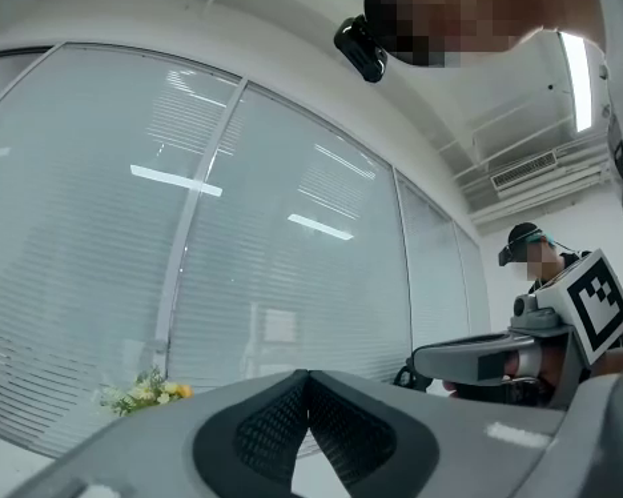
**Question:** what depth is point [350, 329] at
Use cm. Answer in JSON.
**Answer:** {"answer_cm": 74.0}

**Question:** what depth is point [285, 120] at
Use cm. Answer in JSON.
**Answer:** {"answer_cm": 91.2}

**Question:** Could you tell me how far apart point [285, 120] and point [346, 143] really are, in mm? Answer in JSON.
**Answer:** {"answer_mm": 404}

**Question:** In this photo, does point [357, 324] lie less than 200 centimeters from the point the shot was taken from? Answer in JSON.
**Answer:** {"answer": true}

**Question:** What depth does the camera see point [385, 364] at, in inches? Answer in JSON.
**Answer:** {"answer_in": 31.1}

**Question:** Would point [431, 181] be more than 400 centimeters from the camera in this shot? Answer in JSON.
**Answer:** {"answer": false}

